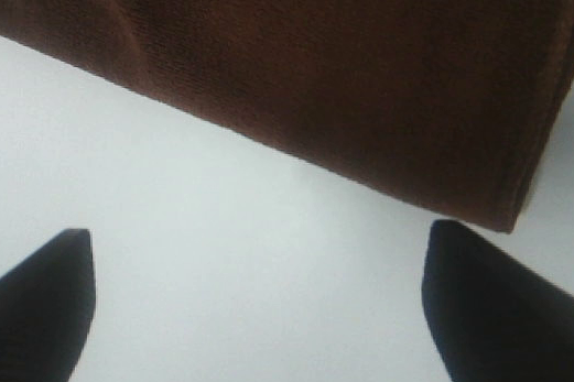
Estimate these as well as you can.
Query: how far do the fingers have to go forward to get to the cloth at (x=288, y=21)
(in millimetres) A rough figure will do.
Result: Something like 79 millimetres.
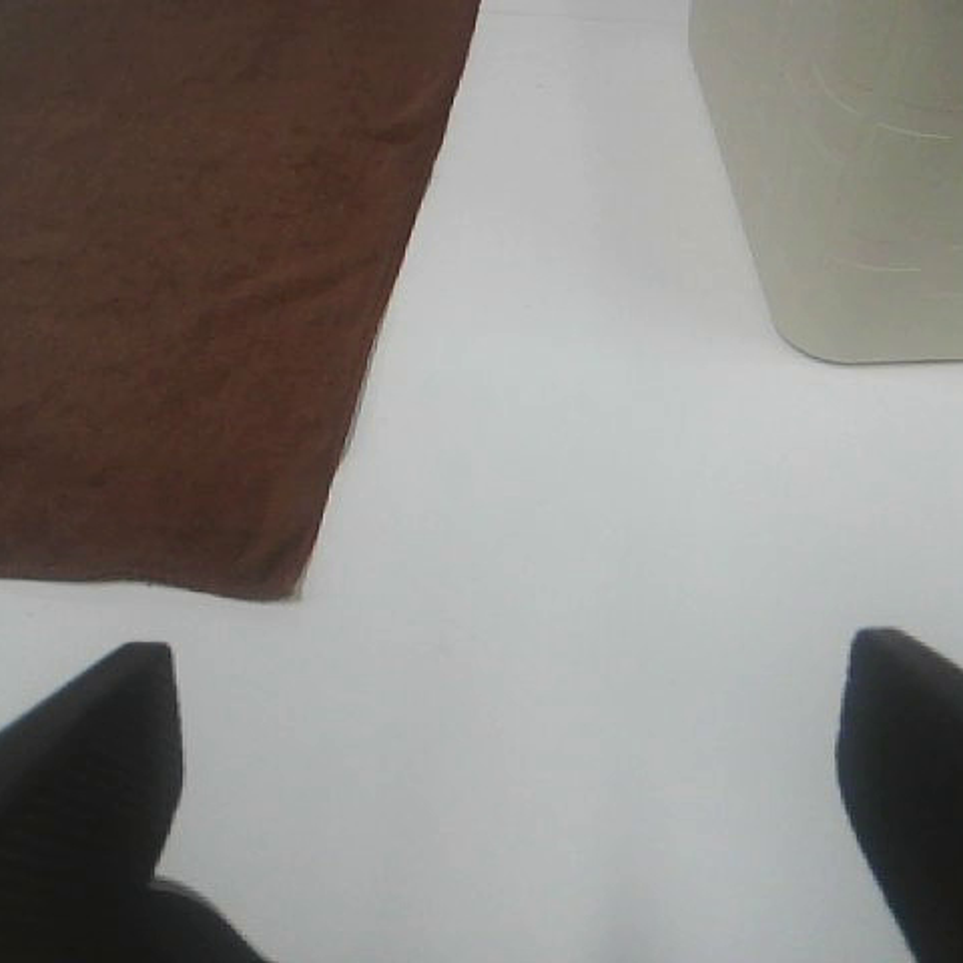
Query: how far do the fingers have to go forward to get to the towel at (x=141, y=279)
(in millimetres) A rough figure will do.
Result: Something like 407 millimetres.
